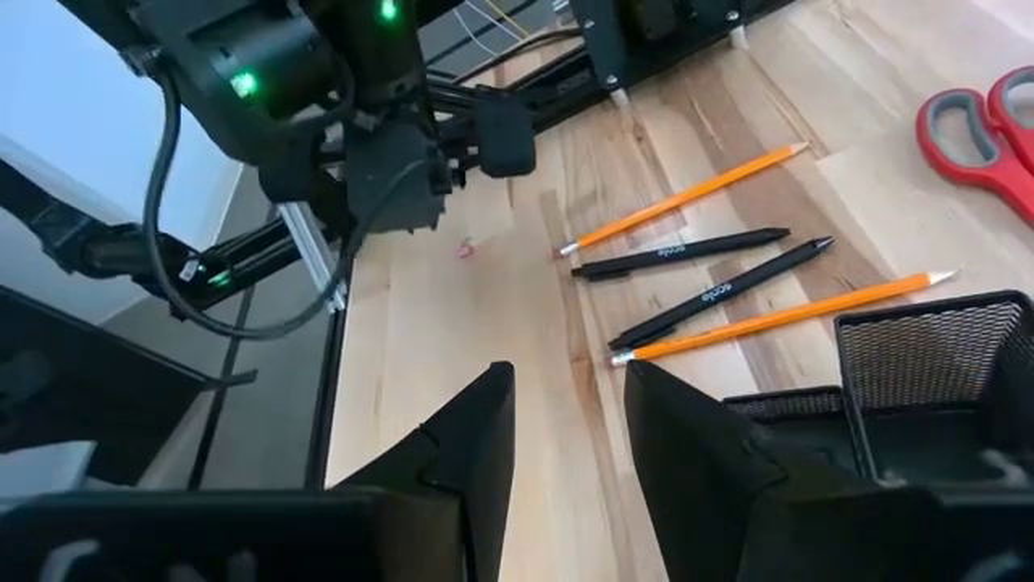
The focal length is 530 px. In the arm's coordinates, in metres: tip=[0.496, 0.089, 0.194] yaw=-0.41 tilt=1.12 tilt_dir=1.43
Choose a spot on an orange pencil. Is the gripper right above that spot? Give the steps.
Orange pencil: pixel (924, 280)
Spot straight below the gripper: (756, 569)
Gap right in the picture ≈ 0.118 m
Gap up in the picture ≈ 0.121 m
Picture right, in the arm's axes = (cos(yaw), sin(yaw)) = (cos(-0.41), sin(-0.41)) = (0.917, -0.399)
Picture up, in the arm's axes = (-sin(yaw), cos(yaw)) = (0.399, 0.917)
Move = gap right × picture right + gap up × picture up = 0.118 × (0.917, -0.399) + 0.121 × (0.399, 0.917) = (0.156, 0.064) m
New position = tip + move = (0.496, 0.089) + (0.156, 0.064) = (0.652, 0.153) m
Length of the move = √(0.156² + 0.064²) = 0.169 m
Lined up (within 0.02 m)? 0.169 ≥ 0.02, so no
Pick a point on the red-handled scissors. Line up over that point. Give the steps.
Red-handled scissors: pixel (1004, 131)
Spot straight below the gripper: (756, 569)
Gap right in the picture ≈ 0.185 m
Gap up in the picture ≈ 0.194 m
Picture right, in the arm's axes = (cos(yaw), sin(yaw)) = (cos(-0.41), sin(-0.41)) = (0.917, -0.399)
Picture up, in the arm's axes = (-sin(yaw), cos(yaw)) = (0.399, 0.917)
Move = gap right × picture right + gap up × picture up = 0.185 × (0.917, -0.399) + 0.194 × (0.399, 0.917) = (0.247, 0.104) m
New position = tip + move = (0.496, 0.089) + (0.247, 0.104) = (0.743, 0.193) m
Length of the move = √(0.247² + 0.104²) = 0.268 m
Lined up before moving (within 0.02 m)? 0.268 ≥ 0.02, so no
